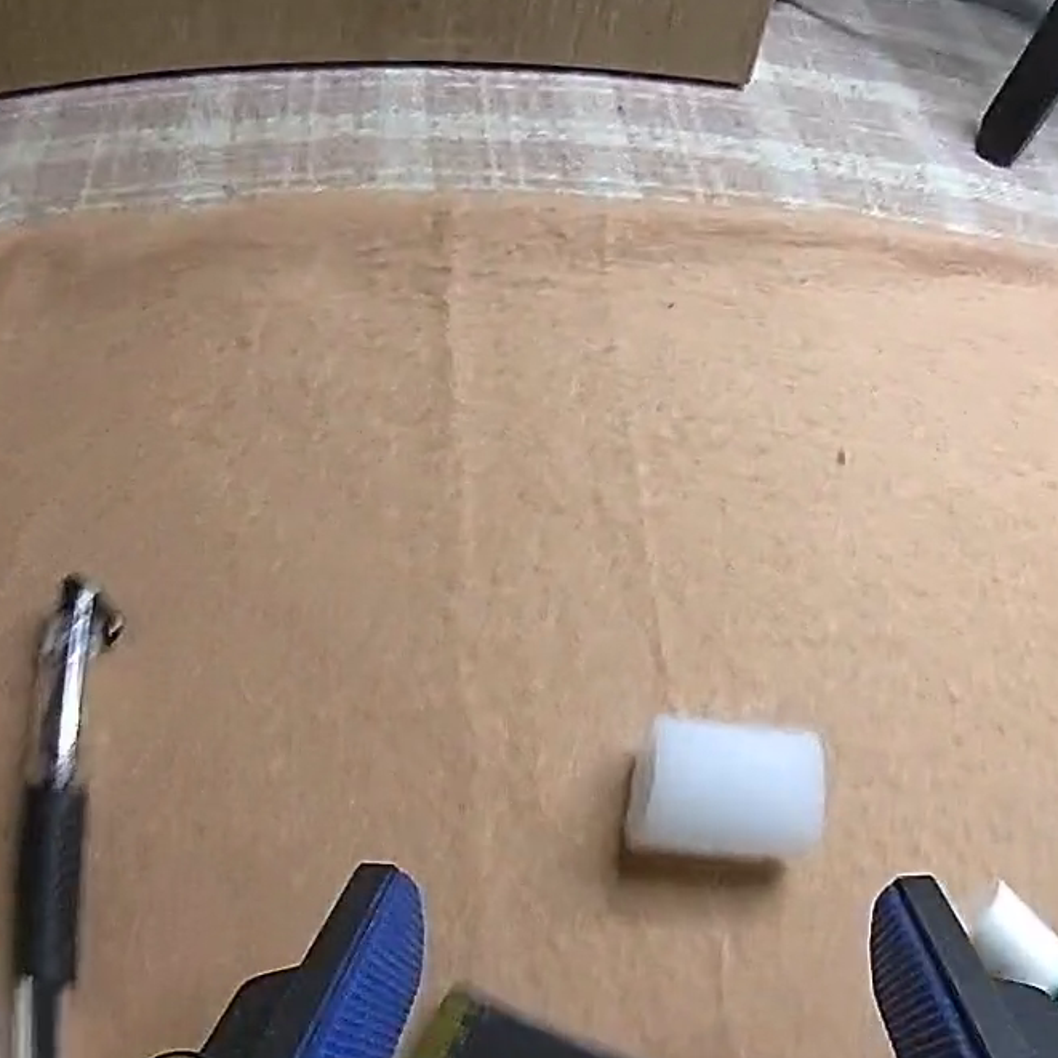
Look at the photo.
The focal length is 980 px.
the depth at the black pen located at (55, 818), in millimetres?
About 126 mm
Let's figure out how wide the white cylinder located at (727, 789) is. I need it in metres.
About 0.031 m
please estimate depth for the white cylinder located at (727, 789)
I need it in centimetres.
About 15.0 cm
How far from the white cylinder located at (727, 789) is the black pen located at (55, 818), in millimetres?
About 104 mm
